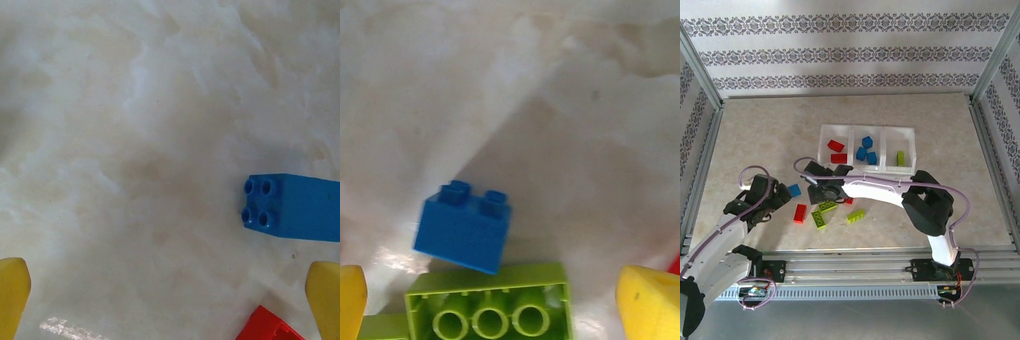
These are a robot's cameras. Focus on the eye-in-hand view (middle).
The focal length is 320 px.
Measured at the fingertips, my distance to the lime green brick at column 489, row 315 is 0.047 m.
